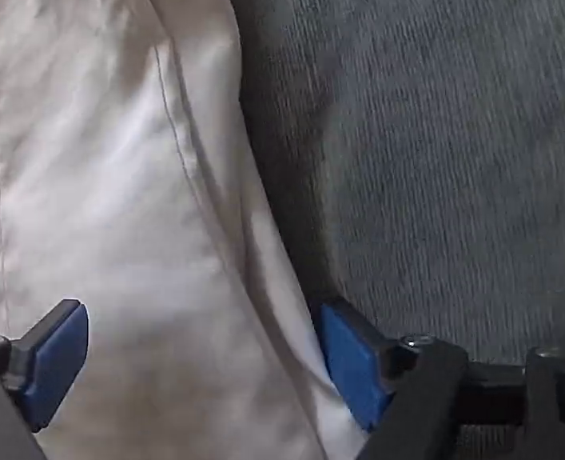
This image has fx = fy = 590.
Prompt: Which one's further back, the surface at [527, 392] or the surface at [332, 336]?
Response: The surface at [332, 336].

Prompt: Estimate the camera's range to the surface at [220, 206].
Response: 6.0 inches.

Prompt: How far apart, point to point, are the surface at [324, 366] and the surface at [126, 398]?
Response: 2.4 inches.

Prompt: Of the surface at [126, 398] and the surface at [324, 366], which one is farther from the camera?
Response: The surface at [126, 398].

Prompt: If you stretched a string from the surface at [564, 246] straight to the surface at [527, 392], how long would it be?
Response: 2.1 inches.

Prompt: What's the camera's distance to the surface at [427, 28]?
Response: 5.6 inches.

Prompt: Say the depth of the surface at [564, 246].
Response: 4.8 inches.

